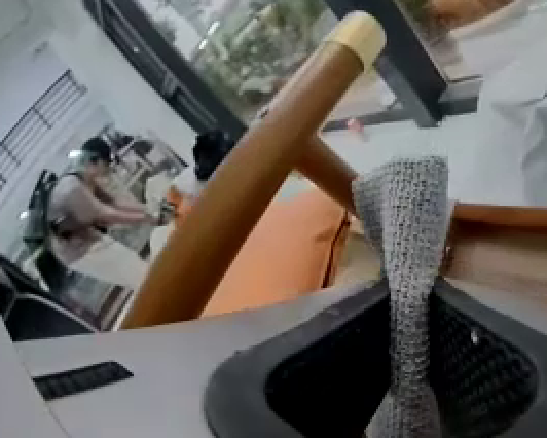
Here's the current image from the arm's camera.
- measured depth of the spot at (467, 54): 66.0 cm
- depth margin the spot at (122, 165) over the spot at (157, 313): 340.1 cm
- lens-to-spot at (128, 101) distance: 301.5 cm
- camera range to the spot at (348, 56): 14.3 cm
